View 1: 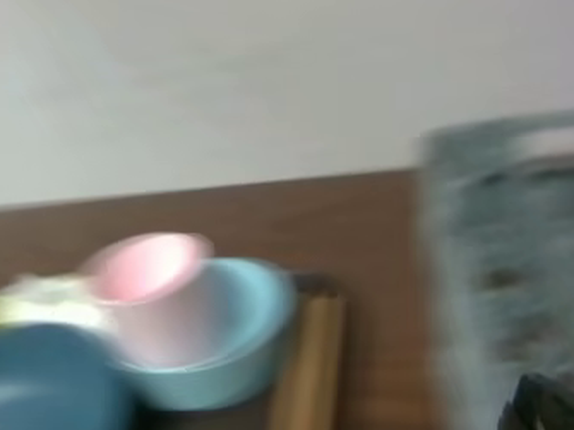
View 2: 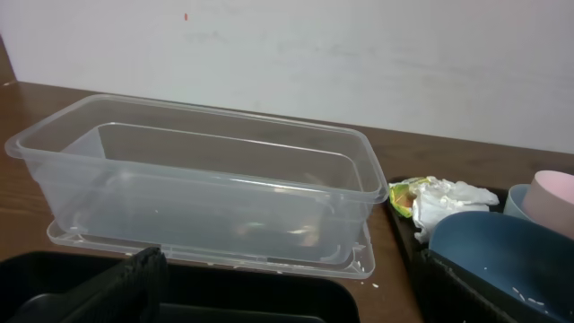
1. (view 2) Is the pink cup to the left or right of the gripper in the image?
right
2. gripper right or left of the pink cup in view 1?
right
